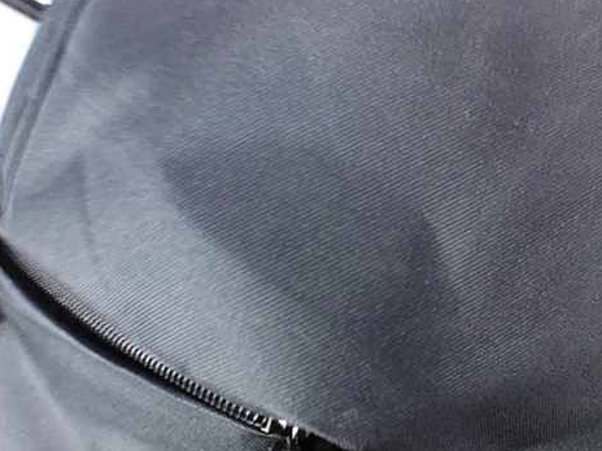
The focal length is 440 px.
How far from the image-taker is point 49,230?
12.4cm

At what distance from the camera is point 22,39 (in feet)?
2.22

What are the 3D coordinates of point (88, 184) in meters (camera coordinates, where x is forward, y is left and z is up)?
(0.127, 0.066, 0.013)

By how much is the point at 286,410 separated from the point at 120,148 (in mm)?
91

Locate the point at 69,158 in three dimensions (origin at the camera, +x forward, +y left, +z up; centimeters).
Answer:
(13.1, 7.6, 2.2)

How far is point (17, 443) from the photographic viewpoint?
12.8cm

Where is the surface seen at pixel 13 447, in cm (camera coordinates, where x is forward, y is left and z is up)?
(12.8, 10.8, -8.3)

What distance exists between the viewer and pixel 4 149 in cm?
14.1

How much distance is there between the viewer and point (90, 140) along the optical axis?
0.13 m

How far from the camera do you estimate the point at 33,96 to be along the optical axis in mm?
143

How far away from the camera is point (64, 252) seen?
0.12 meters

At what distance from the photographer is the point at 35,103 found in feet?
0.46

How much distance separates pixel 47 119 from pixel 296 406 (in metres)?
0.13

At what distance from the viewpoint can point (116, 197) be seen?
0.12m
